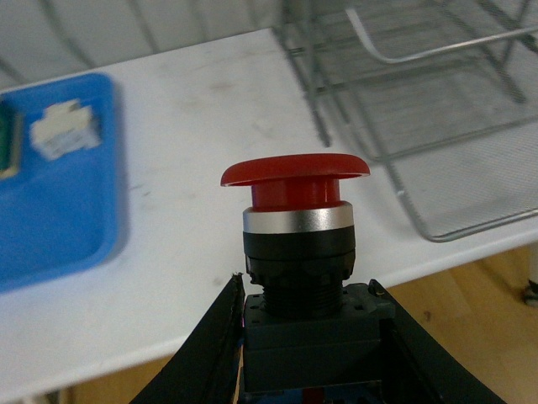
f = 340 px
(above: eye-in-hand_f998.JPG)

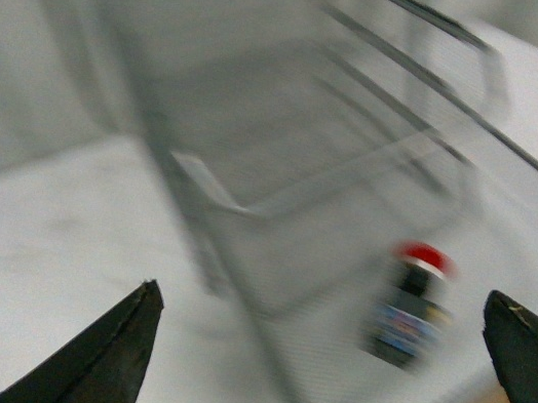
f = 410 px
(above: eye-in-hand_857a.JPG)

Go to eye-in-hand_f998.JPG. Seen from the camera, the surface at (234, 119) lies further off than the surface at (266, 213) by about 392 millimeters.
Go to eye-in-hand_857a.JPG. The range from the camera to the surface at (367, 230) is 409 millimeters.
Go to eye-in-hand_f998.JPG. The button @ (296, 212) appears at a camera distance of 76 millimeters.
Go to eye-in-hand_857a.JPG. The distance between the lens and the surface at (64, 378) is 68 millimeters.
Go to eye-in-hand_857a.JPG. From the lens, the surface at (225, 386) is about 324 millimeters away.
